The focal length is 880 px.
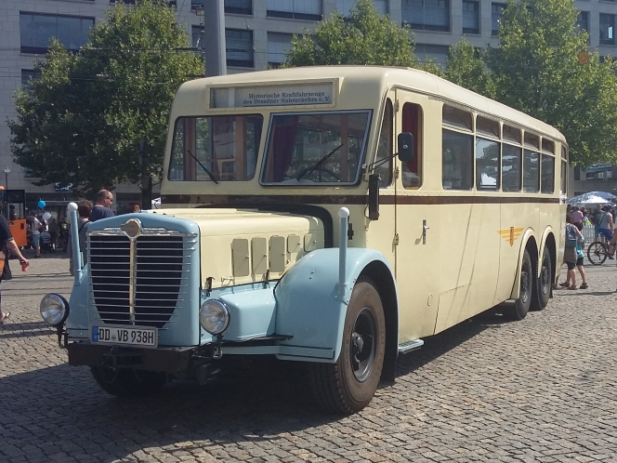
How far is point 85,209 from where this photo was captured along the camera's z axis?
1207 centimetres

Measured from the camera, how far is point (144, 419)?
6.68 meters

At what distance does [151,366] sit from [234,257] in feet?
3.09

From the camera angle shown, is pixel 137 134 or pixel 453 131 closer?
pixel 453 131

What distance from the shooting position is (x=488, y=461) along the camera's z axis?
18.2 feet

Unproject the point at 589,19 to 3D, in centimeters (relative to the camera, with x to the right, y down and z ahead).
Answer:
(1901, -1431, 5914)

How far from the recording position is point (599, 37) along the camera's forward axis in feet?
195

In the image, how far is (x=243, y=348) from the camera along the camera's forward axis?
6.09 metres

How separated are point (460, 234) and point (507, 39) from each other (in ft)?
109

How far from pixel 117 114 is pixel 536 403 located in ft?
91.7

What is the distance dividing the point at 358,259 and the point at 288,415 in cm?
132

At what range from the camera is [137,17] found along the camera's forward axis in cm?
3324

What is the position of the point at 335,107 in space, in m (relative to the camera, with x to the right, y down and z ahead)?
(0.23, -1.02, 7.30)

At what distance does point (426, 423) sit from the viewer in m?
6.53

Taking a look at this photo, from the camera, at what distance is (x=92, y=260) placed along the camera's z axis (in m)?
6.32

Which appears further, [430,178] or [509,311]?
[509,311]

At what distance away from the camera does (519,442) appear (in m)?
6.01

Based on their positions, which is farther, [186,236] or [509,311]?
[509,311]

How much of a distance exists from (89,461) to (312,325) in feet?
5.58

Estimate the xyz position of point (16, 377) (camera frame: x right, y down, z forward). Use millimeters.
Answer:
(-2768, 1383, 8533)

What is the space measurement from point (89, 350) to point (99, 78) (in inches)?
1129

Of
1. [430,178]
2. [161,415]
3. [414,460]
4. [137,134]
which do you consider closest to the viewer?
[414,460]

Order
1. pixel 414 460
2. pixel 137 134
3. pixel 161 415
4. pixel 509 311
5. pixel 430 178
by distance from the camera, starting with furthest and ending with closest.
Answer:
pixel 137 134 → pixel 509 311 → pixel 430 178 → pixel 161 415 → pixel 414 460
